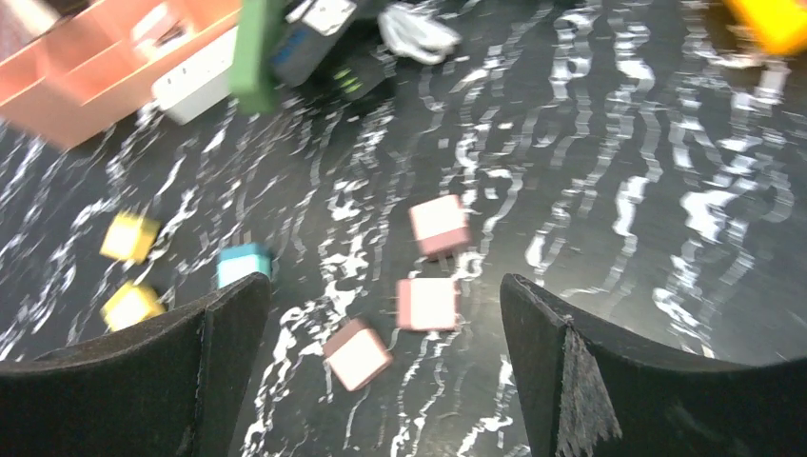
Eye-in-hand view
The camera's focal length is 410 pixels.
To center the gripper on the socket strip, go left or right?

Left

How far must you still advance to be level with the socket strip?

34.5 centimetres

left or right of the jaws: the yellow charger block at (132, 305)

Left

find the forward offset of the yellow charger block at (132, 305) from the fingertips along the tool axis

12.7 centimetres

